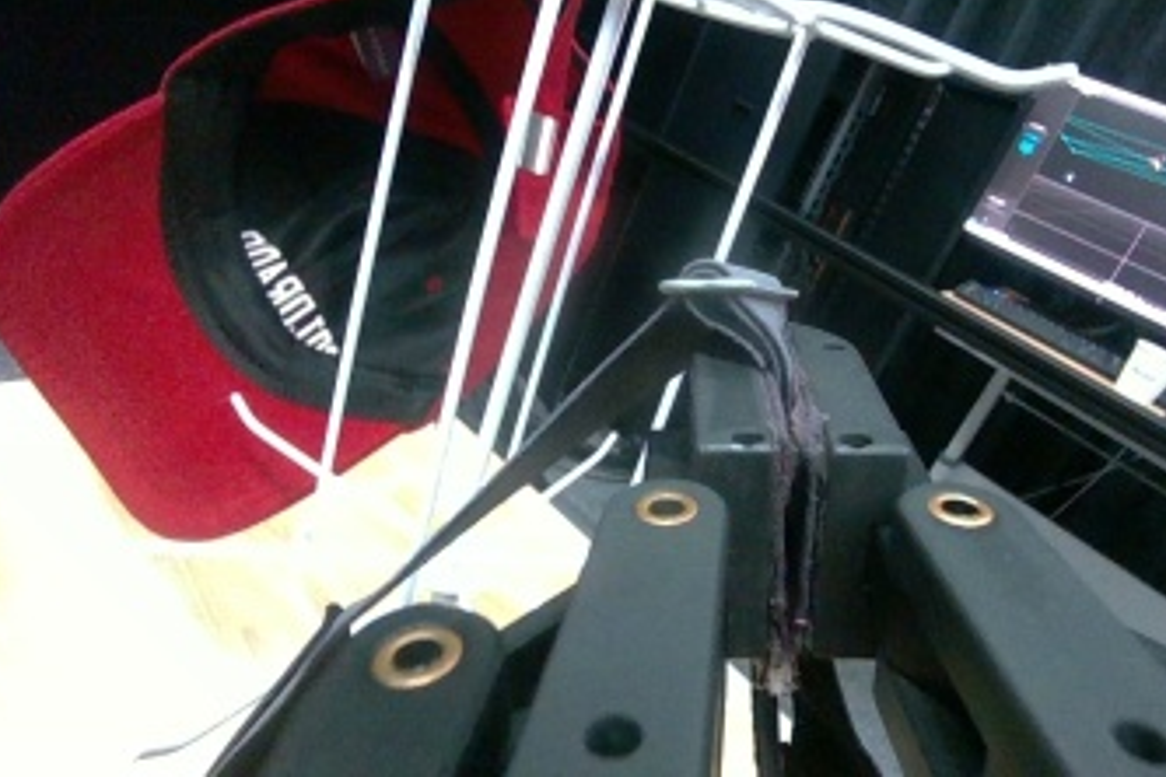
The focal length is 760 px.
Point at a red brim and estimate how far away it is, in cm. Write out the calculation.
Location: (96, 330)
Endpoints: (50, 161), (238, 525)
Size in the image = sqrt((238 - 50)**2 + (525 - 161)**2) = 410 px
Physical size ~ 16.0 cm
Depth = focal length * physical size / size in the image = 760 * 16.0 / 410 = 29.7 cm
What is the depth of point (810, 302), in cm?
210.3
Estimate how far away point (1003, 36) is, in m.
1.86
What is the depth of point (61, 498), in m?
0.46
